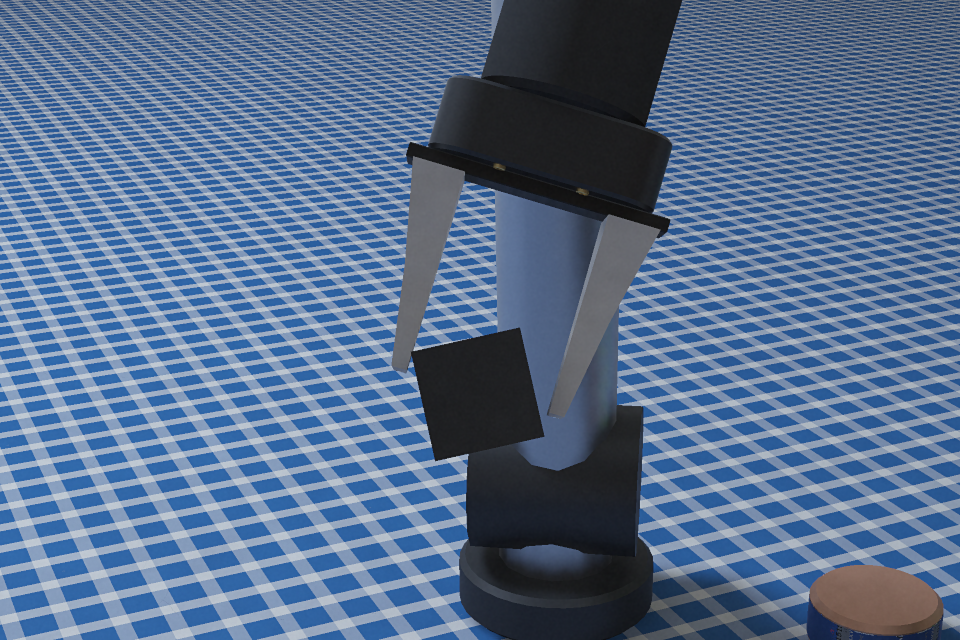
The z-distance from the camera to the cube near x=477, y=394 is 0.619 meters.
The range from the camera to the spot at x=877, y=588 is 1.047 meters.
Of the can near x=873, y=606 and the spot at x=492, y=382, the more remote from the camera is the can near x=873, y=606.
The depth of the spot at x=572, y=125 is 0.624 meters.
